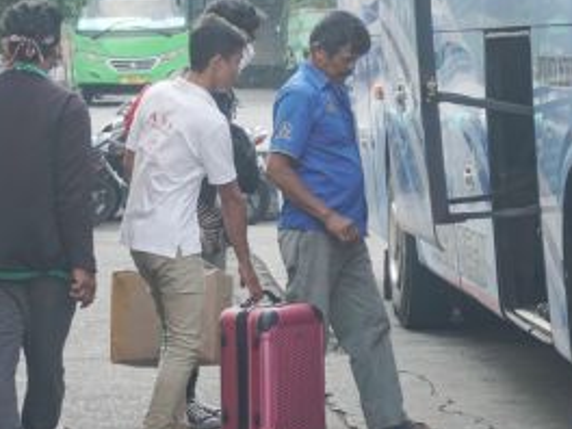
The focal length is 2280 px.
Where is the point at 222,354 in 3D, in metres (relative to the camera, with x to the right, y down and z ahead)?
(-0.25, 0.55, 8.88)

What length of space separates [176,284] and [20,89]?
3.67 ft

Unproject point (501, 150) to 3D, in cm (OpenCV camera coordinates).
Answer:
(93, -28, 982)

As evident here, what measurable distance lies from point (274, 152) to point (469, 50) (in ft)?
5.08

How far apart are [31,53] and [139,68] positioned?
38879 millimetres

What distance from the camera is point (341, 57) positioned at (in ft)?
30.0

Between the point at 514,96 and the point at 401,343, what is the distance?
3.32 metres

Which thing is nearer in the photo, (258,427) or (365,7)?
(258,427)

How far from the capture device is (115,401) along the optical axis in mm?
10622

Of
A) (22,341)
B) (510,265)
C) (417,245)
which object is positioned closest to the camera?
(22,341)

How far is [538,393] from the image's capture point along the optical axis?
35.5ft

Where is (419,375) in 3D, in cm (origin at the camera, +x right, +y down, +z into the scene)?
(67, 81, 1148)

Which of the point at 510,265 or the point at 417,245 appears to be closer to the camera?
the point at 510,265

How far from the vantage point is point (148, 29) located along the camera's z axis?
46.9m

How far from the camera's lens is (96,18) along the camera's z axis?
47.3m

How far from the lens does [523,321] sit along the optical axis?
959 cm

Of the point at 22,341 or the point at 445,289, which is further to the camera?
the point at 445,289

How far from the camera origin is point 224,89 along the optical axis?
9241 mm

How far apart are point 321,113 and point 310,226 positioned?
46 cm

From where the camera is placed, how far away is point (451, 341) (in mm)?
12818

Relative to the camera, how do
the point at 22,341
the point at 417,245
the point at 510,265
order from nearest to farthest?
1. the point at 22,341
2. the point at 510,265
3. the point at 417,245

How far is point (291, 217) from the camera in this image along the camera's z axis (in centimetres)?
930

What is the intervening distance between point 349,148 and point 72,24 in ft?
119
